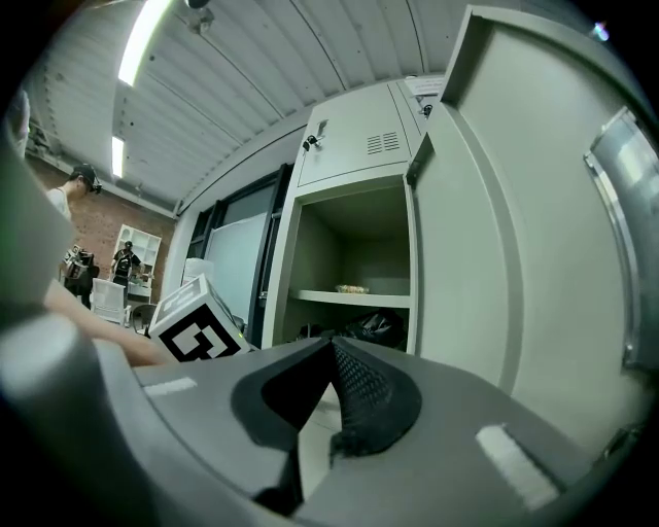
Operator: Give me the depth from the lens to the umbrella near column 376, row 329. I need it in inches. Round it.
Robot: 9 inches
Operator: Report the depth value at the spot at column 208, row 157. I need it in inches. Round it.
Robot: 65 inches
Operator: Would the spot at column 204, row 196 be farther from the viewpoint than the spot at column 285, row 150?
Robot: yes
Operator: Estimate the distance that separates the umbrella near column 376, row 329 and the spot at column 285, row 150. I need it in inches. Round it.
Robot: 73 inches
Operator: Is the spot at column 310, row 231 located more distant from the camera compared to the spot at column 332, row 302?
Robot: yes
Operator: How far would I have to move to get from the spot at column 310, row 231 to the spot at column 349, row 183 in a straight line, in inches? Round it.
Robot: 8 inches
